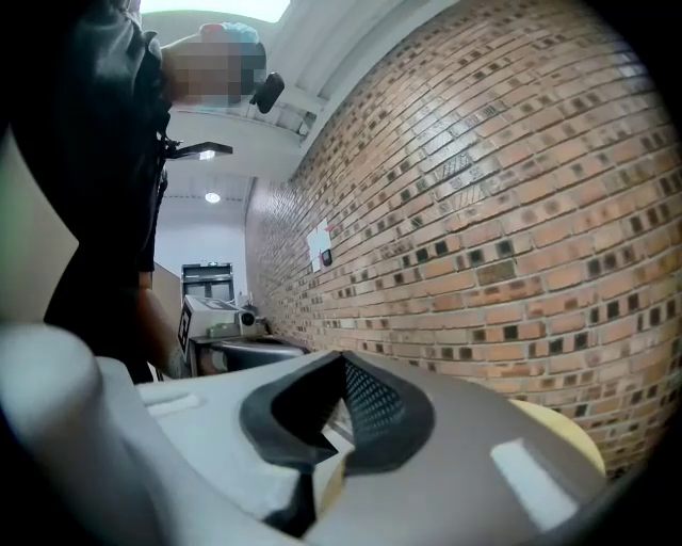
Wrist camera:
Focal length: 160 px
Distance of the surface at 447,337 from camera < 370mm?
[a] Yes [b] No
[b] No
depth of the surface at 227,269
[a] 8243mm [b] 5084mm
[b] 5084mm
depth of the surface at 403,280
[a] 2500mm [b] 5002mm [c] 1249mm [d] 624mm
[d] 624mm
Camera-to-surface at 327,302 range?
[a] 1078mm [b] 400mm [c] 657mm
[a] 1078mm
